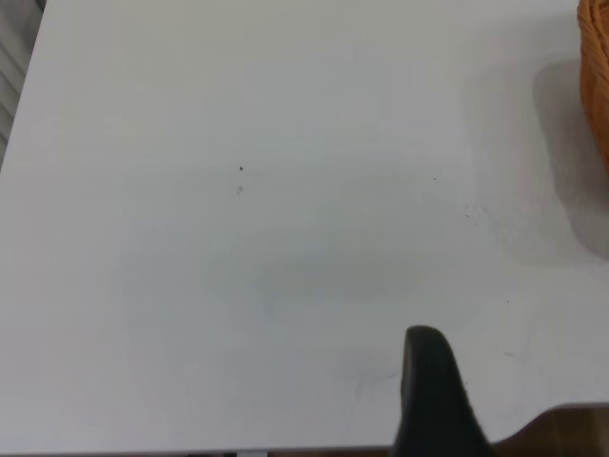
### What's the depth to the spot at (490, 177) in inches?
Roughly 18.7 inches

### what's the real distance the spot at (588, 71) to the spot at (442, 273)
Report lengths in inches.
Roughly 7.8 inches

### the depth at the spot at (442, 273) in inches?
Roughly 17.1 inches

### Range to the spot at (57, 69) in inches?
Roughly 22.9 inches

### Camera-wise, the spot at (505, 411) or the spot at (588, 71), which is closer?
The spot at (505, 411)

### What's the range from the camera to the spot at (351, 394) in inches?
Roughly 15.5 inches

